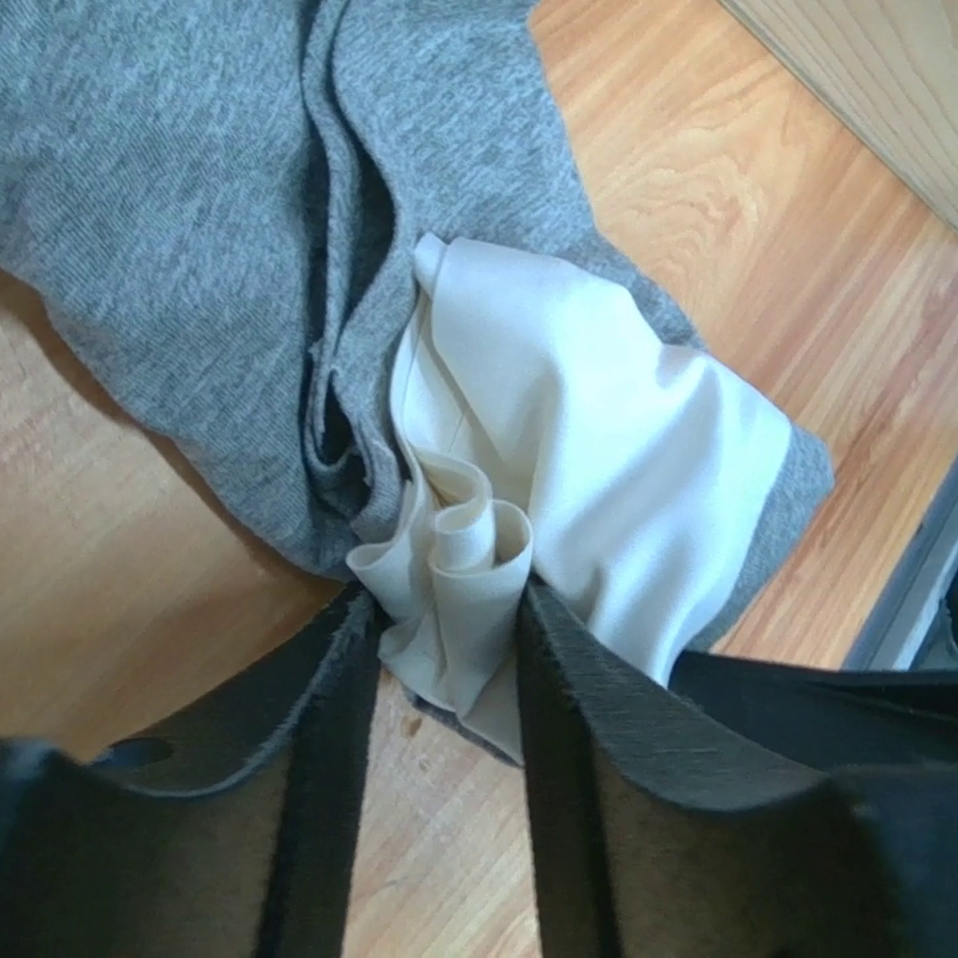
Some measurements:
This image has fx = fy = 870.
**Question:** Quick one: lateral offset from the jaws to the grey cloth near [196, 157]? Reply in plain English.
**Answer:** 3.2 centimeters left, approximately.

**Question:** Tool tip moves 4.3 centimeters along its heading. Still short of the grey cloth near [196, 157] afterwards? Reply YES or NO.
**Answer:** NO

